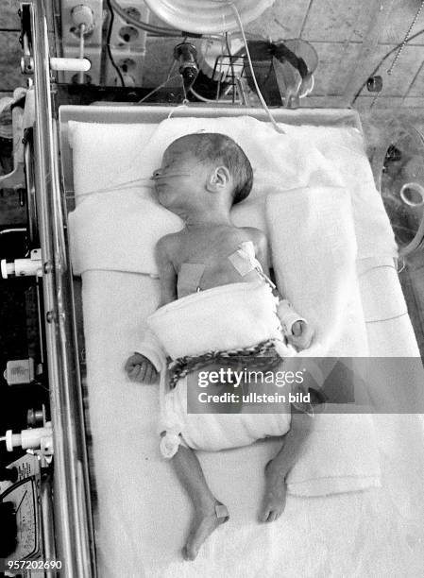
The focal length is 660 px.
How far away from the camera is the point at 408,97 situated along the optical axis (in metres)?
2.55

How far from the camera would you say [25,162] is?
1728 mm

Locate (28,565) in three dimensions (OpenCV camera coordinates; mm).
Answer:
(-360, 542, 1293)

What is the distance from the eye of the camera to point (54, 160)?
1.47 m

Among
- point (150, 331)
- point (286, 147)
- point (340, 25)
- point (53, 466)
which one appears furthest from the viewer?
point (340, 25)

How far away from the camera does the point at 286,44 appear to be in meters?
2.22

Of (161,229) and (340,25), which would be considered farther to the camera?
(340,25)

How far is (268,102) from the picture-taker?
2.16 meters

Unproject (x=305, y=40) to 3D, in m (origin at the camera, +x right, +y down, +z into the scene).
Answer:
(0.35, -0.93, 2.47)

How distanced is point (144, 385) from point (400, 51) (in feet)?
5.49

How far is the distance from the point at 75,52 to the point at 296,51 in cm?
74

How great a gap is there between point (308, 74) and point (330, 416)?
3.94ft

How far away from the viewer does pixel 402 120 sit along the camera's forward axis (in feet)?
7.10

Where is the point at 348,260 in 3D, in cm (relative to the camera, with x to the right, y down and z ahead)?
(36, -8, 173)

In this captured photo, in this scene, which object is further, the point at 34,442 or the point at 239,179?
the point at 239,179

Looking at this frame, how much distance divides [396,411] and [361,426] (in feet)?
0.43

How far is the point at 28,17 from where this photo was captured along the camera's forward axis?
1.59m

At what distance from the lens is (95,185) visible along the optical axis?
6.00 feet

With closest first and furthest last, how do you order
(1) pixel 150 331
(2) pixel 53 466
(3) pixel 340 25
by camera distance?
(2) pixel 53 466 < (1) pixel 150 331 < (3) pixel 340 25

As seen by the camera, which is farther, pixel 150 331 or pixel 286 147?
pixel 286 147

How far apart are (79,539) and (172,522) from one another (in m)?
0.28

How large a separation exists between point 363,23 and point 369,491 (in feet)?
5.70

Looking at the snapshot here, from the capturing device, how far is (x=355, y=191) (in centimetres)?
194
